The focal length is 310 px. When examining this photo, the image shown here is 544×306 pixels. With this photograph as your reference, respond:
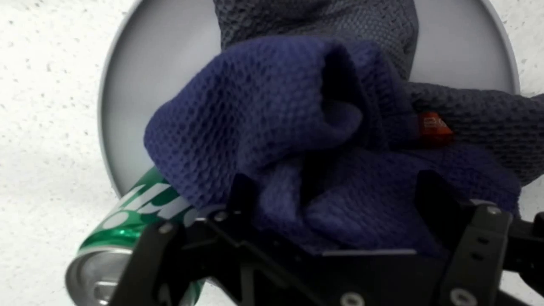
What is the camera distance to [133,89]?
0.634 ft

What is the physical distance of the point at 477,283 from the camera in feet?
0.24

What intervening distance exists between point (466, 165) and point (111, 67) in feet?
0.67

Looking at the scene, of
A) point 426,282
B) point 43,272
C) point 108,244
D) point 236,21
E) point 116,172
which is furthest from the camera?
point 43,272

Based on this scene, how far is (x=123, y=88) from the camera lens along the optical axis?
0.19 m

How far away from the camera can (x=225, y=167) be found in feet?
0.47

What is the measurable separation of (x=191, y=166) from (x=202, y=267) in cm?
4.8

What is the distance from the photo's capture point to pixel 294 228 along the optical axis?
11.8 centimetres

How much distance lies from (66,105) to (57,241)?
12.5cm

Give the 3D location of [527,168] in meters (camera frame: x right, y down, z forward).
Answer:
(0.146, 0.011, 0.179)

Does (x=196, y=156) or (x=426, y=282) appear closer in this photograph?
(x=426, y=282)

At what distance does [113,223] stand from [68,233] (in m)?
0.16

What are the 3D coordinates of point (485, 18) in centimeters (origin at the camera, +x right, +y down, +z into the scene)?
(11.5, -7.2, 16.9)

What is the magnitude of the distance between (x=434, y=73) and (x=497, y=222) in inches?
4.58

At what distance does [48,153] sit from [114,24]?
0.362ft

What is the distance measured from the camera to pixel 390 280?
8.3 cm

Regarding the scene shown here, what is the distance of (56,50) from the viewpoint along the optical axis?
19.5cm

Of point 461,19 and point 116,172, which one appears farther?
point 116,172

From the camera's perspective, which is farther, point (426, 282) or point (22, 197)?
point (22, 197)

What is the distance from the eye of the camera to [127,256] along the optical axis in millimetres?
123

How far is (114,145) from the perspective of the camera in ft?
0.68

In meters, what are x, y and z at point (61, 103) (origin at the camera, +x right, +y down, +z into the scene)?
(-0.144, -0.031, 0.209)

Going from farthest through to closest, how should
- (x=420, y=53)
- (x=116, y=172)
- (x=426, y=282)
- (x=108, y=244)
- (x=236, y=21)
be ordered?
(x=116, y=172), (x=420, y=53), (x=236, y=21), (x=108, y=244), (x=426, y=282)
